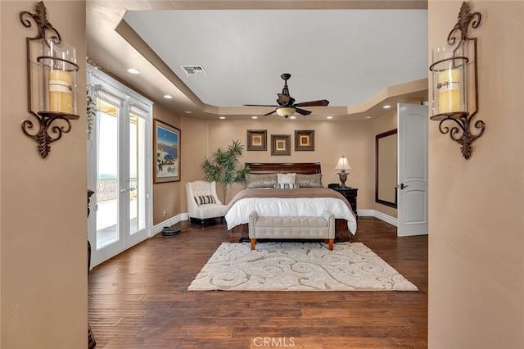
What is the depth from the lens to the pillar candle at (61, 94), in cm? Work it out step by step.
Opposite edges: (60, 70), (61, 112)
Actual size across the line of sight: about 20.4 cm
Apparent size = sqrt((61 - 60)^2 + (112 - 70)^2) = 42 px
Focal length: about 250 px
Depth = focal length * actual size / apparent size = 250 * 20.4 / 42 = 121.4 cm
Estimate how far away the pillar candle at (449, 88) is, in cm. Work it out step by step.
Opposite edges: (448, 68), (449, 112)
Actual size across the line of sight: about 20.5 cm
Apparent size = sqrt((449 - 448)^2 + (112 - 68)^2) = 44 px
Depth = focal length * actual size / apparent size = 250 * 20.5 / 44 = 116.5 cm
